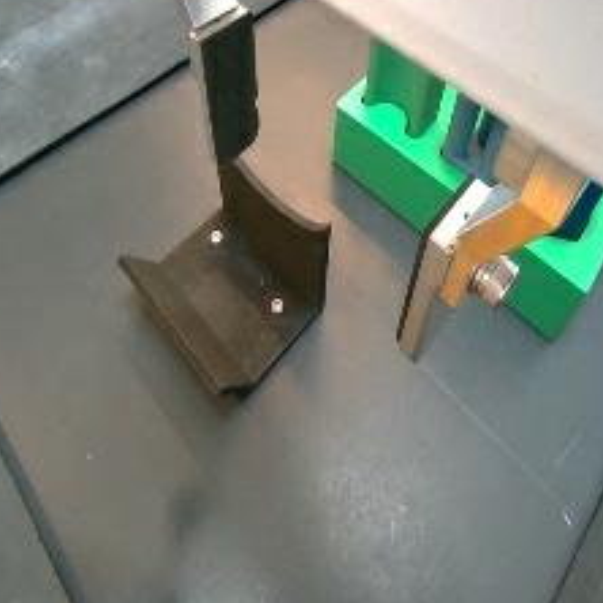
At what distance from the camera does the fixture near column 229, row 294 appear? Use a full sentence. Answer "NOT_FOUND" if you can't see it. The distance between the lens and the fixture near column 229, row 294 is 13.5in.
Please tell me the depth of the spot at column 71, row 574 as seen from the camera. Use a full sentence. From where the picture was taken, the spot at column 71, row 574 is about 10.1in away.
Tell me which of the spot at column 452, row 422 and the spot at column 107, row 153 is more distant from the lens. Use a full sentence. Between the spot at column 452, row 422 and the spot at column 107, row 153, the more distant from the lens is the spot at column 107, row 153.
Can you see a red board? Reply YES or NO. NO
